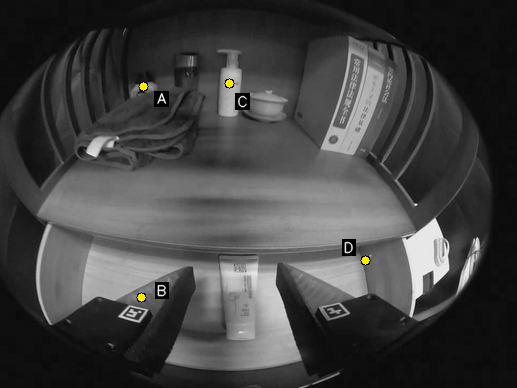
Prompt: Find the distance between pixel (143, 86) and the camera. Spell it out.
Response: two hundred thirty-eight millimetres

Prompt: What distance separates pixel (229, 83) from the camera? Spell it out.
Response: two hundred eighty millimetres

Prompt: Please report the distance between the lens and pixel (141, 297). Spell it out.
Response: seventy-one millimetres

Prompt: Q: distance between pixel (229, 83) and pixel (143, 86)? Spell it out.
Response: one hundred eighty-three millimetres

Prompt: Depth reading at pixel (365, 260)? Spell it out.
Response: two hundred fifty-nine millimetres

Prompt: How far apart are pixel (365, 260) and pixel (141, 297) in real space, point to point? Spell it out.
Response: three hundred thirty-six millimetres

